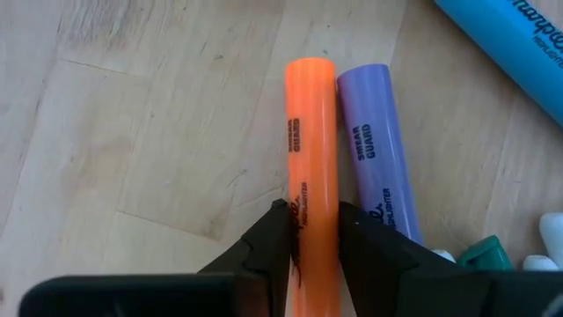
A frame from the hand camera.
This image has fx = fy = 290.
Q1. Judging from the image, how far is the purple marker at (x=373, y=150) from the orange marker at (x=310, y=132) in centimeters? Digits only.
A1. 2.1

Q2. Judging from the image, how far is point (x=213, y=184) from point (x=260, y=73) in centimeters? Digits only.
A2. 4.7

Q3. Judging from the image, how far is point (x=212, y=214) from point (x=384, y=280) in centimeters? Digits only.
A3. 6.9

